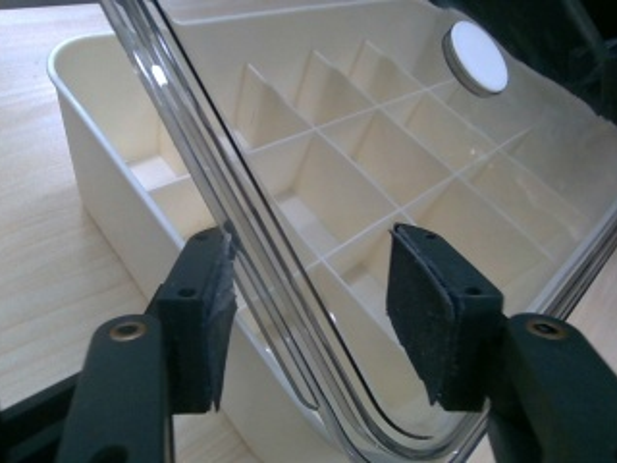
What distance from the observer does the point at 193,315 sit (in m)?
0.068

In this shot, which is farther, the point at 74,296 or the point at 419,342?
the point at 74,296

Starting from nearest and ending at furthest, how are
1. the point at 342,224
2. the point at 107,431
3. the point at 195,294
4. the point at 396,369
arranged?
the point at 107,431
the point at 195,294
the point at 396,369
the point at 342,224

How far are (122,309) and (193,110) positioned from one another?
0.426ft

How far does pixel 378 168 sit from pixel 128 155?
153mm

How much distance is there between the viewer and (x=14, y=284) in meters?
0.171

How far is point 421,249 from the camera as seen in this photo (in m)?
0.089

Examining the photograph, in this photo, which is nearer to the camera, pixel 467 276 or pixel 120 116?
pixel 467 276

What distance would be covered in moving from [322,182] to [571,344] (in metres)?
0.182

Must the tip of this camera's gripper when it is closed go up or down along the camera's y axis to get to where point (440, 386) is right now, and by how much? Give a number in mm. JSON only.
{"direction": "down", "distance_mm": 20}

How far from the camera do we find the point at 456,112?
0.297 m

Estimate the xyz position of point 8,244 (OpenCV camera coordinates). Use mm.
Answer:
(-138, 6, 181)

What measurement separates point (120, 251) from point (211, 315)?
134 mm

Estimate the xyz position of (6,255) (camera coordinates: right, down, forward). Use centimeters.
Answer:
(-13.6, 1.1, 17.7)

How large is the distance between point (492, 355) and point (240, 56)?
21.8cm

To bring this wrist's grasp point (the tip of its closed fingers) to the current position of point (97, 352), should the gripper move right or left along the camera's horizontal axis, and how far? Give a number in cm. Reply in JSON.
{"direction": "left", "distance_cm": 3.1}

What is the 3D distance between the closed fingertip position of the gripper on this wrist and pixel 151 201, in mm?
53

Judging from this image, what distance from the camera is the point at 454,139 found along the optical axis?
0.297 metres

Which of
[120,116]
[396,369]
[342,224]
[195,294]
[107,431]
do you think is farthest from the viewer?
[342,224]

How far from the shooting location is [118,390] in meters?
0.052

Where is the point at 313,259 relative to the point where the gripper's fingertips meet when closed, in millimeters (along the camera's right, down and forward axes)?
(2, 4, 61)

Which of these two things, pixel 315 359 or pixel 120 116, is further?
pixel 120 116

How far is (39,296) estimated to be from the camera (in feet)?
0.566

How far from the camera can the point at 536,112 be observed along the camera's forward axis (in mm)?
294

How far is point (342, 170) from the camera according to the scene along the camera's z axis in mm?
226

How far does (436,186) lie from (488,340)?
170 mm

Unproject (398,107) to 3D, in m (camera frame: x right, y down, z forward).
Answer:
(0.059, -0.083, 0.286)
